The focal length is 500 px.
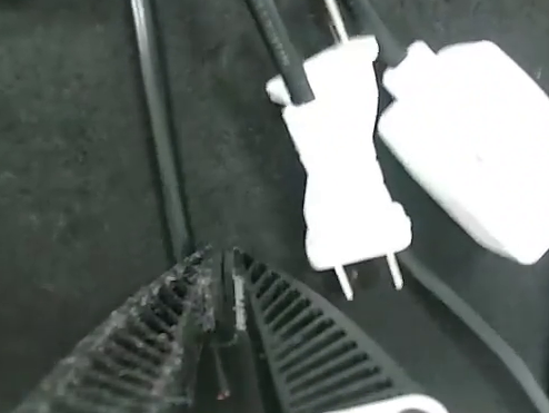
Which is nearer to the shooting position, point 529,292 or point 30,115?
point 30,115

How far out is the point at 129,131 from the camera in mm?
115

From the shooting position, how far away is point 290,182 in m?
0.125

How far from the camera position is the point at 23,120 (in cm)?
11.1

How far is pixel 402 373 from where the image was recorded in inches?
3.50

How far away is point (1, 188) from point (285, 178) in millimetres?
65

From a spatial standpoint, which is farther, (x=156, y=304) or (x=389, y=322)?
(x=389, y=322)

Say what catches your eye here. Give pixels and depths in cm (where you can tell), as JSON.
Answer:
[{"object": "black cable", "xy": [157, 126]}, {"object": "loose two-prong plug", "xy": [347, 187], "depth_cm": 11.6}]

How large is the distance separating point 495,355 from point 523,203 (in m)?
0.050

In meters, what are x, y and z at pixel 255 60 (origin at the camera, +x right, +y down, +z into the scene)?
(-0.005, -0.034, 0.116)

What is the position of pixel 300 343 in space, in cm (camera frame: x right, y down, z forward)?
(0.5, 2.7, 10.0)

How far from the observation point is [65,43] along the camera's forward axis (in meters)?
0.108

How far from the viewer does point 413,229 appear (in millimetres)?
130

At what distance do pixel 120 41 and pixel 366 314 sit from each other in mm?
91

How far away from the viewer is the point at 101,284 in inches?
4.81

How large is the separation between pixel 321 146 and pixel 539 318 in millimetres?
83

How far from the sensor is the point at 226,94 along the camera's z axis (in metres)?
0.117
